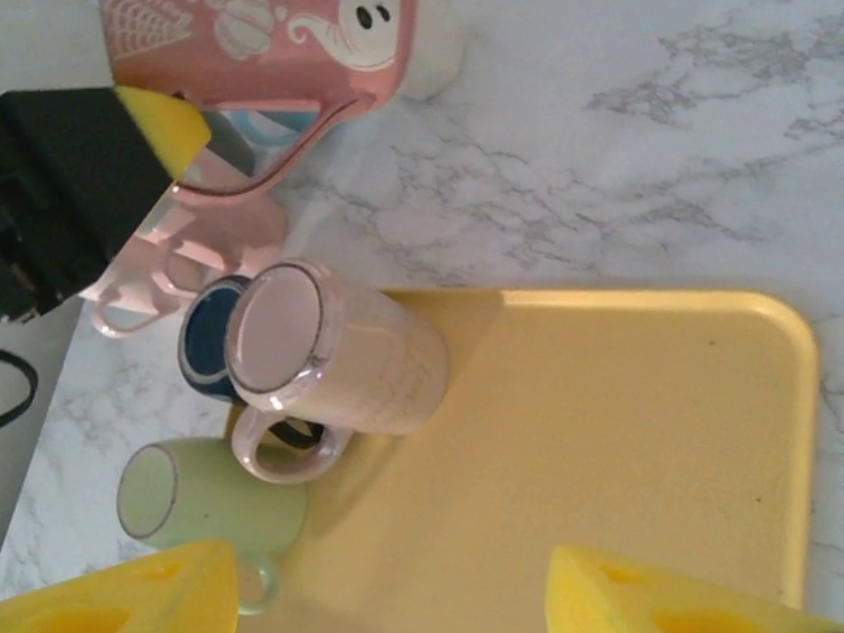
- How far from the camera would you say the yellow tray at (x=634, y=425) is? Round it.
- 13 in
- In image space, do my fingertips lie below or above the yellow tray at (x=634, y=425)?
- below
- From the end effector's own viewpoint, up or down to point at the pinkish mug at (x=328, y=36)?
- up
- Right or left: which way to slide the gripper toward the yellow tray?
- right
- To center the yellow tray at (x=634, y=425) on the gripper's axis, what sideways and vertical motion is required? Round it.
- 5 in right, 4 in down
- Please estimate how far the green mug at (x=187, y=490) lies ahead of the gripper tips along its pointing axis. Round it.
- 9 in
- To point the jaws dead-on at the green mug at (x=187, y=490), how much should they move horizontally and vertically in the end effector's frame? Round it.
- 5 in left, 6 in down
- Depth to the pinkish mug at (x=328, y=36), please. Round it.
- 9 in
